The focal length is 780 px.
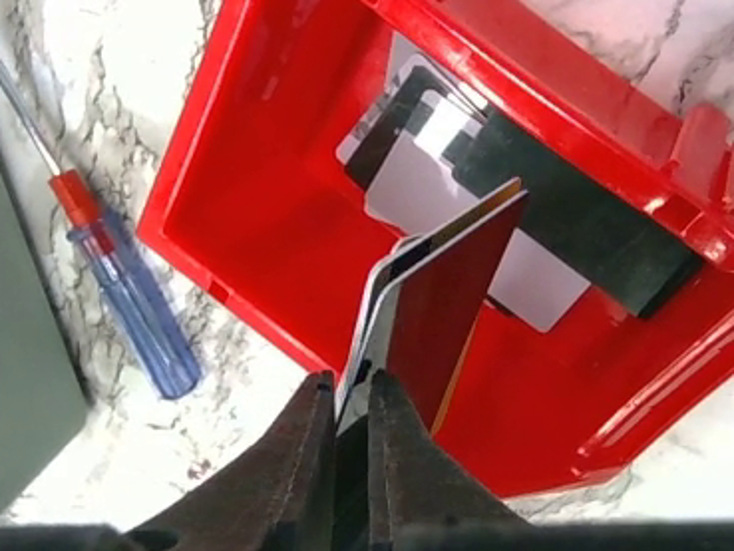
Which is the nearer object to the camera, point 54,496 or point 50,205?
point 50,205

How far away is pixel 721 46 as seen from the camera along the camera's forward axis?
0.743 feet

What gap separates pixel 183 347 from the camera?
1.273ft

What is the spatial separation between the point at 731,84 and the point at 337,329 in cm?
14.4

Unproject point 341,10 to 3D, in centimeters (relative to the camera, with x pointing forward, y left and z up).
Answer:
(24.6, 0.8, 8.3)

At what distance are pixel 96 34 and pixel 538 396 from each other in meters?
0.232

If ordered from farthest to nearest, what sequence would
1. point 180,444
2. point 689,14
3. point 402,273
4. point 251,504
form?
point 180,444
point 689,14
point 402,273
point 251,504

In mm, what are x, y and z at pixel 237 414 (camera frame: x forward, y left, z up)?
(398, 65, -71)

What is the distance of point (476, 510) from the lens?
8.3cm

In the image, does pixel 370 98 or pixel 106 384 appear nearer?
pixel 370 98

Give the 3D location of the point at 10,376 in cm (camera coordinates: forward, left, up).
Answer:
(38.9, 17.6, -5.0)

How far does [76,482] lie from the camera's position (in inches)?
19.63

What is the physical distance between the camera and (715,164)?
197 millimetres

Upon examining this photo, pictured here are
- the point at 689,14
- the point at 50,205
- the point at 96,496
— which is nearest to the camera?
the point at 689,14

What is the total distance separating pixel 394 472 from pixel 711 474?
0.240m

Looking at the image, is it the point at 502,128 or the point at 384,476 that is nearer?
the point at 384,476

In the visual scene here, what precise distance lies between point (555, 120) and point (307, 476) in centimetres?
11.3

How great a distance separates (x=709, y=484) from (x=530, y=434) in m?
0.086

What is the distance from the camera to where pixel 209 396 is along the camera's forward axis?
1.318 feet

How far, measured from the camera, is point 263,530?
78 mm

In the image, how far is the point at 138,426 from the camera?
44.2cm

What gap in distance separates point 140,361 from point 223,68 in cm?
21.0

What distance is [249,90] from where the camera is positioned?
0.234 meters
